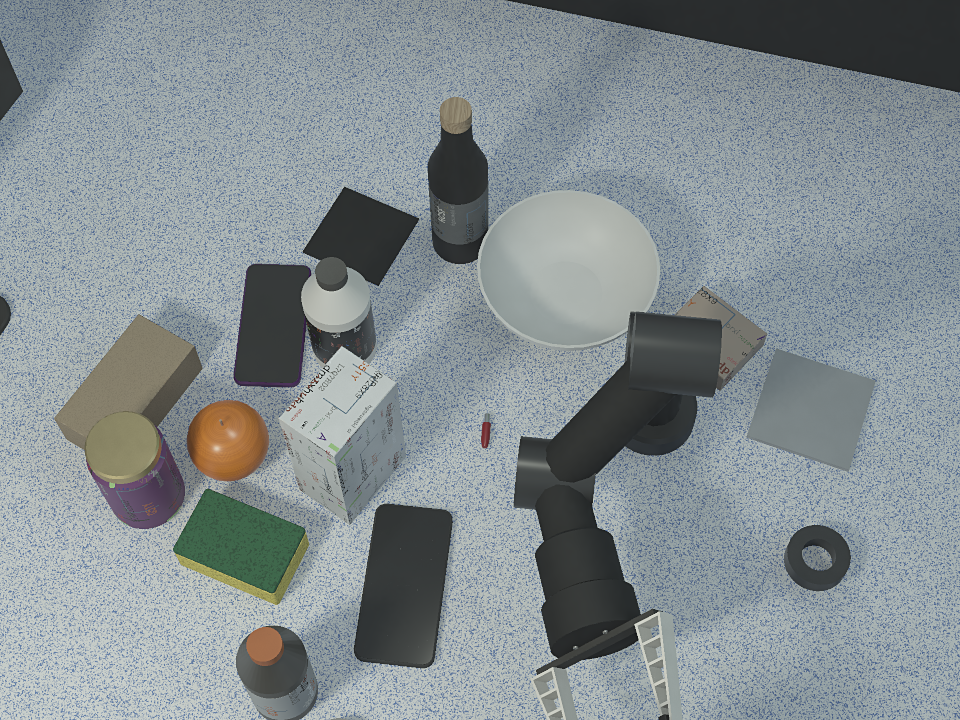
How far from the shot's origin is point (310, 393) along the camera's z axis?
1386 mm

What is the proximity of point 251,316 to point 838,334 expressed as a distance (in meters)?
0.61

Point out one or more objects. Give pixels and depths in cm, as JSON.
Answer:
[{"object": "box", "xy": [345, 434], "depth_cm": 136.8}]

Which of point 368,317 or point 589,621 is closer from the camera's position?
point 589,621

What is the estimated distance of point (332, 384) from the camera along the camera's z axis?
1.39 metres

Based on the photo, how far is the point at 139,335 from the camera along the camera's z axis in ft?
5.07

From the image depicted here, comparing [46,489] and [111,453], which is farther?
[46,489]

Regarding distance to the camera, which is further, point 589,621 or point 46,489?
point 46,489

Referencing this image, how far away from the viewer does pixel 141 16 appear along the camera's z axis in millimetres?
1796

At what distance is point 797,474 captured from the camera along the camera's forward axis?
1.53 m

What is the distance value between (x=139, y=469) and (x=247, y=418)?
0.422 feet

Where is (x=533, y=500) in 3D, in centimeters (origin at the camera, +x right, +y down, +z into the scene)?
(4.8, 12.6, 139.5)

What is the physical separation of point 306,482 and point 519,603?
0.23 meters

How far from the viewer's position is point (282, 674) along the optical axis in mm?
1320

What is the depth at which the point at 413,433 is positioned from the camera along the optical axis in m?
1.55

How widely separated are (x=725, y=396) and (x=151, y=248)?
2.045 ft

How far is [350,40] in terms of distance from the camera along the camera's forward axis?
5.831ft

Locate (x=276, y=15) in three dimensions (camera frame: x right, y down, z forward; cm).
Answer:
(-23.5, -39.8, 179.5)
